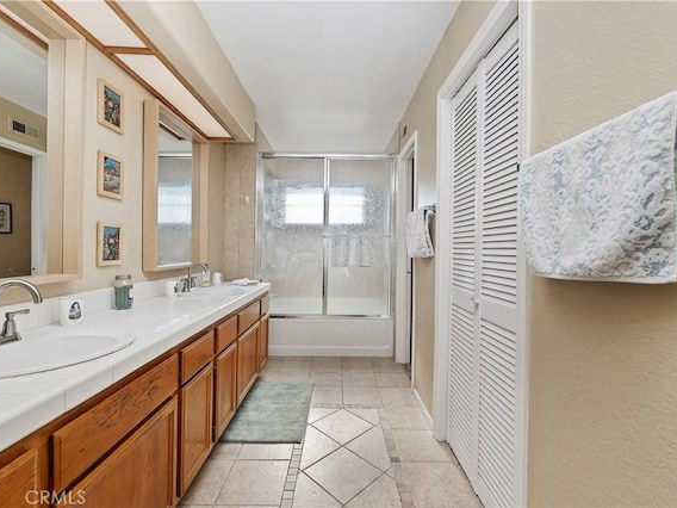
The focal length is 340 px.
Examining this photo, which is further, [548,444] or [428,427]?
[428,427]

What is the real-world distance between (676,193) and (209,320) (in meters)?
1.76

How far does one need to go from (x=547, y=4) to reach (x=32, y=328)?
215cm

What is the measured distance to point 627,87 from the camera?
0.76 meters

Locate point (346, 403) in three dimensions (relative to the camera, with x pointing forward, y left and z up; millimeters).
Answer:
(2659, -62, -1172)

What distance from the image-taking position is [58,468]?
0.84 meters

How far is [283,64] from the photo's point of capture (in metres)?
2.46

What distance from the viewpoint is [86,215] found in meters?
1.63

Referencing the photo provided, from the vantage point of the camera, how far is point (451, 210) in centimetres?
204

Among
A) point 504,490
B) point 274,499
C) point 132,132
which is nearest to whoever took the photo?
point 504,490

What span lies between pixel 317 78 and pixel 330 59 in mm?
286

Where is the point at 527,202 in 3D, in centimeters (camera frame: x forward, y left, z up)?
(97, -55, 15)

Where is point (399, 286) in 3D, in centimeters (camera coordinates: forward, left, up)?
(365, -66, -35)

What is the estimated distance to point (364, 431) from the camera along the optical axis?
7.35 ft

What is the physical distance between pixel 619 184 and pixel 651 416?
19.2 inches

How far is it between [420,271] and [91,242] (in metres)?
2.11

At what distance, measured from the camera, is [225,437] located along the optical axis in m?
2.15

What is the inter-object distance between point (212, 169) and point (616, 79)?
304cm

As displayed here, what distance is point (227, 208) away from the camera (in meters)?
3.53

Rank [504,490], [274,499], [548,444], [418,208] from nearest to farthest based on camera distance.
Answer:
1. [548,444]
2. [504,490]
3. [274,499]
4. [418,208]

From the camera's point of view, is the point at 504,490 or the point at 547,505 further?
the point at 504,490

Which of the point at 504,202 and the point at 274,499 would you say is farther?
the point at 274,499

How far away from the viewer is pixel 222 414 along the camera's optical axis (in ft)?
6.60
